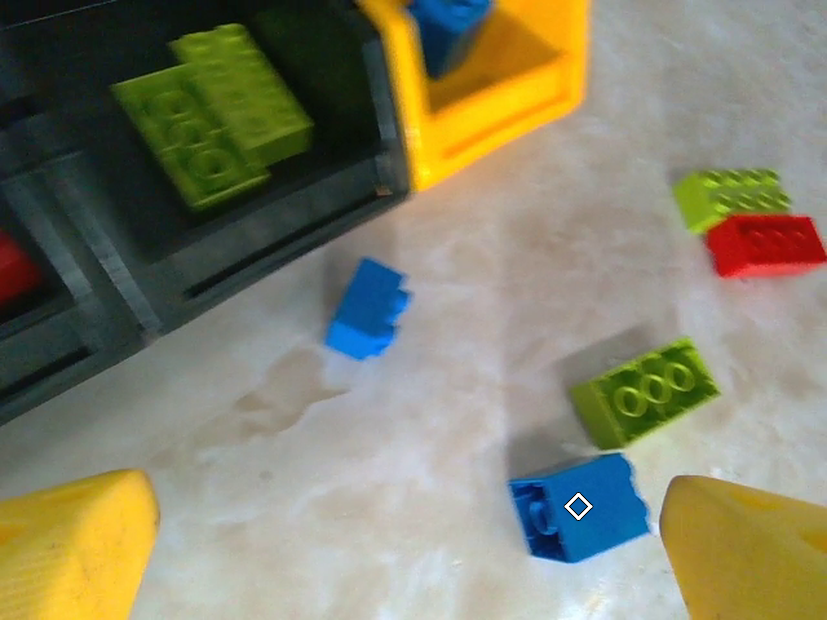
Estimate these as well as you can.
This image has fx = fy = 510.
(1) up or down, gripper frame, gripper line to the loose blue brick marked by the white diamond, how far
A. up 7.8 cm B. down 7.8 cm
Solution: B
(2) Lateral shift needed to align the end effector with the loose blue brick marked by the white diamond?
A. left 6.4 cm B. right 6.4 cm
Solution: B
